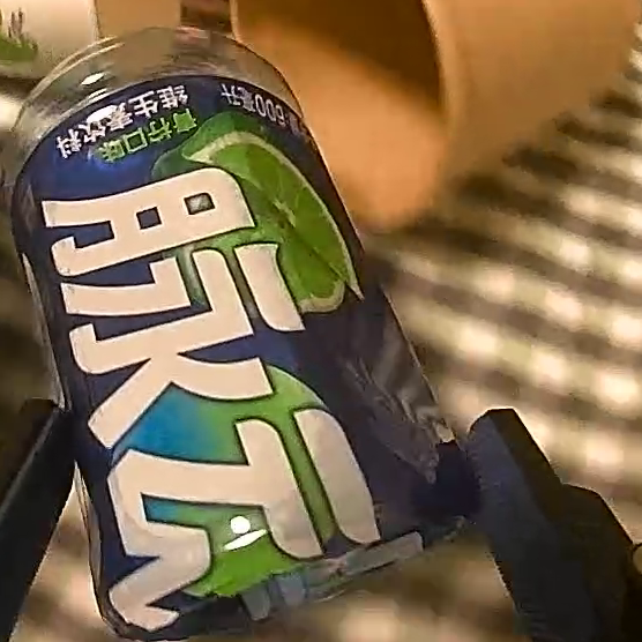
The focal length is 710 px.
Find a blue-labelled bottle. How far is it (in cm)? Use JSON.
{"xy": [239, 355], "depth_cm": 10.2}
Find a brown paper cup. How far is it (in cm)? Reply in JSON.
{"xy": [435, 20], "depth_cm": 13.1}
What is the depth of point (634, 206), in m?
0.198
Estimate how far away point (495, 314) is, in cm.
18.0
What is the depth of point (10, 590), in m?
0.079
